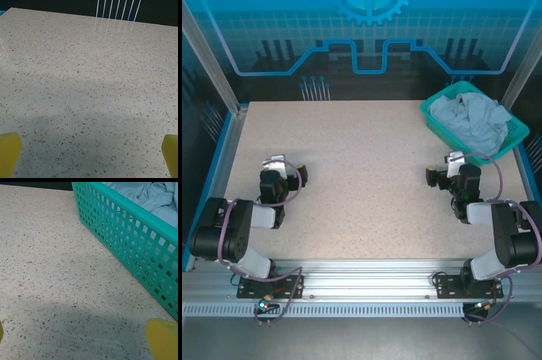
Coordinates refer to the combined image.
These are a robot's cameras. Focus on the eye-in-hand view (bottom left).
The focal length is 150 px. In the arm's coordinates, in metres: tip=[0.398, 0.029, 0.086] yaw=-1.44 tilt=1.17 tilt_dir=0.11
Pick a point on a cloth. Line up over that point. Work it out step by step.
Cloth: pixel (152, 197)
Where the gripper would land: (70, 353)
Gap right in the image ≈ 0.149 m
Gap up in the image ≈ 0.245 m
Image right, in the arm's axes = (cos(yaw), sin(yaw)) = (cos(-1.44), sin(-1.44)) = (0.130, -0.991)
Image up, in the arm's axes = (-sin(yaw), cos(yaw)) = (0.991, 0.130)
Move = gap right * image right + gap up * image up = 0.149 * (0.130, -0.991) + 0.245 * (0.991, 0.130) = (0.262, -0.116) m
Target = tip + move = (0.398, 0.029) + (0.262, -0.116) = (0.660, -0.087) m
Length of the move = sqrt(0.262^2 + (-0.116)^2) = 0.287 m
Lined up already (within 0.02 m)? 0.287 >= 0.02, so no
